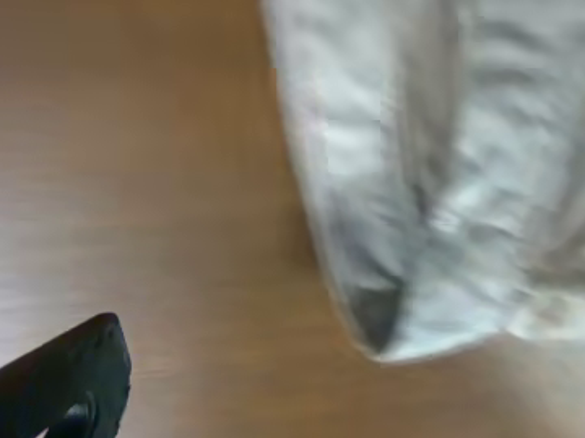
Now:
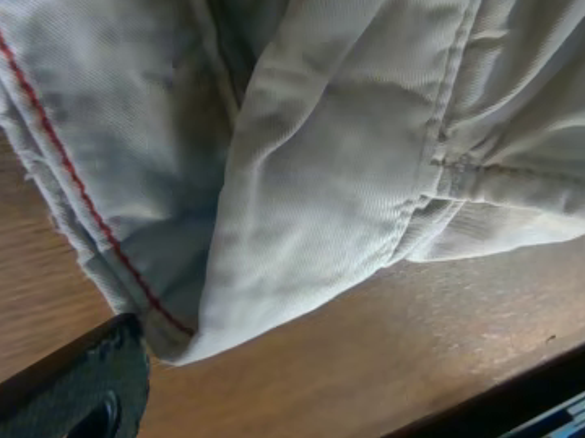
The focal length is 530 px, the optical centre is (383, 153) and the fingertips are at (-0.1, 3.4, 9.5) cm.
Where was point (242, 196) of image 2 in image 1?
[418, 275]
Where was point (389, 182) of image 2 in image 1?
[494, 277]
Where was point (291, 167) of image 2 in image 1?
[443, 263]
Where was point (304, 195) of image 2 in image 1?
[450, 278]
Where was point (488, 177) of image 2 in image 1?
[548, 279]
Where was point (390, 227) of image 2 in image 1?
[496, 303]
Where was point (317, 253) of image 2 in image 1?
[458, 309]
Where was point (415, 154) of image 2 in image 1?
[508, 263]
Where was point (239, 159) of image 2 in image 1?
[417, 257]
